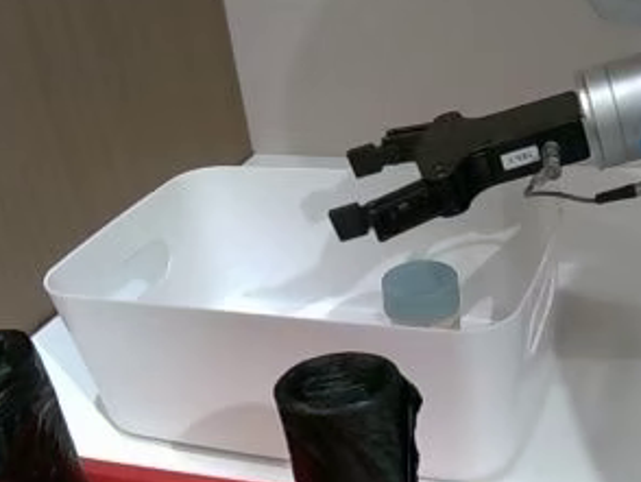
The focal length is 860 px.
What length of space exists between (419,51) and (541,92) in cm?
13.2

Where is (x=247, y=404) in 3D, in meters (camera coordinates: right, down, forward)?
(-0.042, 0.098, 0.518)

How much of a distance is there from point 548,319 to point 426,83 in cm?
37.5

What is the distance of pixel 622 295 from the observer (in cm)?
66.2

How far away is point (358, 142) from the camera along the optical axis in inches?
37.95

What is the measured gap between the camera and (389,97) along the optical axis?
36.40 inches

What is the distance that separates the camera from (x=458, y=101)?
896 mm

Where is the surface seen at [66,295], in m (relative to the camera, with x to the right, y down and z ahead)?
(-0.147, 0.033, 0.528)

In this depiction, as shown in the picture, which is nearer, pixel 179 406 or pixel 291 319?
pixel 291 319

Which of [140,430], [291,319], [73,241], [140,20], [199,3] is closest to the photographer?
[291,319]

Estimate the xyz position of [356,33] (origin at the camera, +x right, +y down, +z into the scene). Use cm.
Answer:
(4.0, -21.4, 90.8)

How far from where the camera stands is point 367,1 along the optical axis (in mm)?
887

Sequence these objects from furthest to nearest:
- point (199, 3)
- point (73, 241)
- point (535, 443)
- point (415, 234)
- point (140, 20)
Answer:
point (199, 3) > point (140, 20) > point (73, 241) > point (415, 234) > point (535, 443)

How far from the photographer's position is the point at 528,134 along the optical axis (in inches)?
18.28

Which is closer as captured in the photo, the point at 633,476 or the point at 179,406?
the point at 633,476

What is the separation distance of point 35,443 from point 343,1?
2.057ft

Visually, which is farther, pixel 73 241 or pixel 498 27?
pixel 498 27

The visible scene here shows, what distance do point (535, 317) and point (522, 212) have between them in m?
0.133

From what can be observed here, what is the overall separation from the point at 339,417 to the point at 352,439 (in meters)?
0.011

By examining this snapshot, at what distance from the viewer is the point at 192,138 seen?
0.924m

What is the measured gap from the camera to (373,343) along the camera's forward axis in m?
0.455

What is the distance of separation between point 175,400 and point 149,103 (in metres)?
0.396

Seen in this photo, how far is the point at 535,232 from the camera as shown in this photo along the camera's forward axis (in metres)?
0.605
